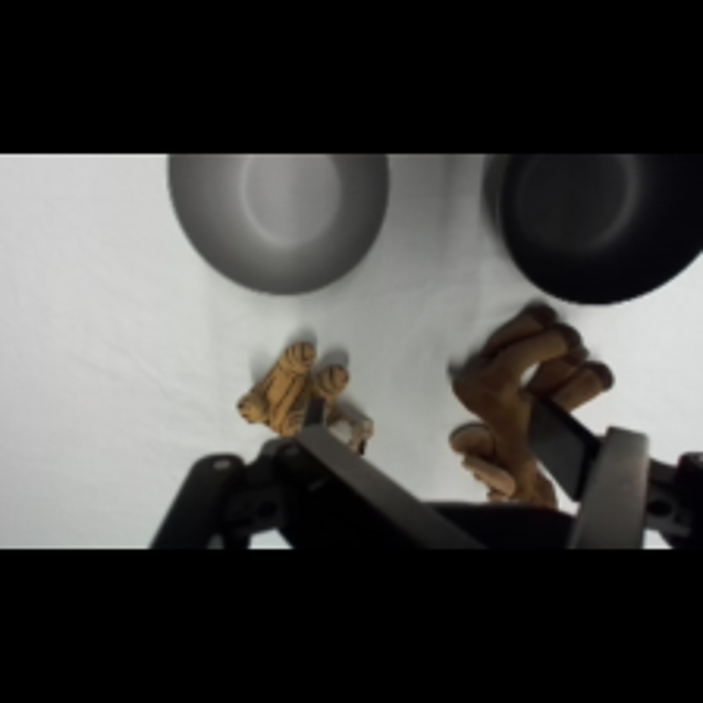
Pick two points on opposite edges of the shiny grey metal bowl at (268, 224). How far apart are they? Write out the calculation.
Physical size ≈ 16.7 cm
Edge pixels: (183, 224), (381, 224)
Size in the image = 381 − 183 = 198 px
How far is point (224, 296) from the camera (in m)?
0.387
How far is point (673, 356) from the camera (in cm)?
38.9
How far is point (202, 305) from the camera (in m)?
0.390
